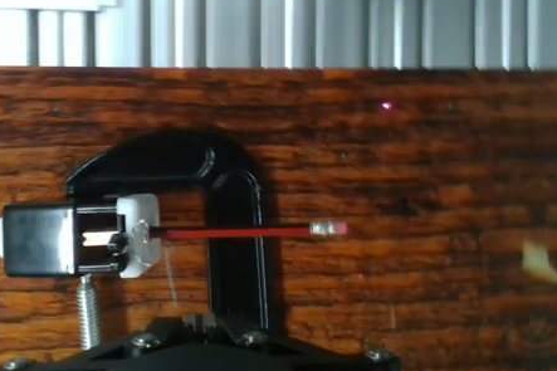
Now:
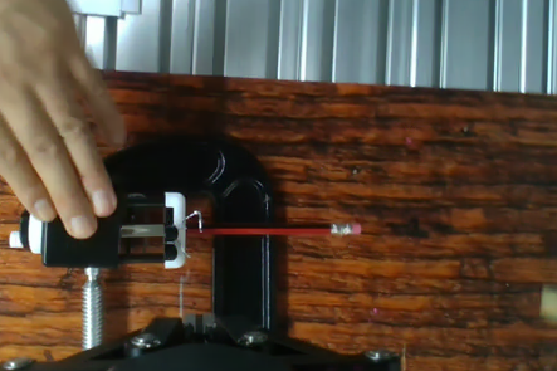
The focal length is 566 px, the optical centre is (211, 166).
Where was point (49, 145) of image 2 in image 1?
moved
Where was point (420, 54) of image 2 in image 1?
[402, 34]
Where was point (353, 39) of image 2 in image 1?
[336, 22]
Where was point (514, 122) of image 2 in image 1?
[498, 98]
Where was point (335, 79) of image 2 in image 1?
[319, 63]
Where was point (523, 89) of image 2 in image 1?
[506, 64]
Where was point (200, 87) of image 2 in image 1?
[184, 79]
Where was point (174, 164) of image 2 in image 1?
[163, 159]
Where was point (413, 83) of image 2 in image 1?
[397, 63]
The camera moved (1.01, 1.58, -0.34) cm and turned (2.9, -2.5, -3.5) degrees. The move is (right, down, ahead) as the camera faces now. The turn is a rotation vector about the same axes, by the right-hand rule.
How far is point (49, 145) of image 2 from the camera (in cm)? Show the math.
Match in image 1: it moved, so can't triangulate
Depth by eye ≈ 29.3 cm
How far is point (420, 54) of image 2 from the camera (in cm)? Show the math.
Match in image 1: (402, 34)
Lens distortion: small
With the camera's turn undone = (402, 34) rotated by (-2.9, 2.5, 3.5) degrees = (435, 75)
Parallax in y = 75 − 54 = 21 px
Pixels from centre = 75 − 166 = -91 px
Depth = (focal length × move down − pixels from centre × move ahead) ÷ parallax = (566 × 1.58 − (-91) × (-0.34)) ÷ 21 = (894.28 − 30.94) ÷ 21 = 863.34 ÷ 21 = 41.1 cm
